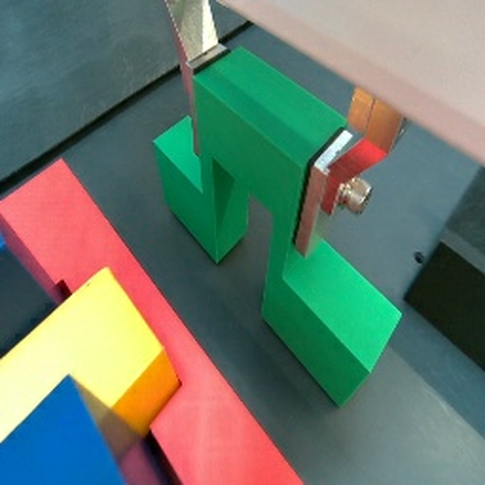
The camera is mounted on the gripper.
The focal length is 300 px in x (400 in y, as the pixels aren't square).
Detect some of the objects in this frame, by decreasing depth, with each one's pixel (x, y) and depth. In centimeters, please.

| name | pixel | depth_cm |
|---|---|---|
| black block | [449, 288] | 16.4 |
| red block | [209, 436] | 11.1 |
| yellow block | [97, 338] | 10.1 |
| blue block | [23, 304] | 9.8 |
| blue block | [61, 442] | 6.1 |

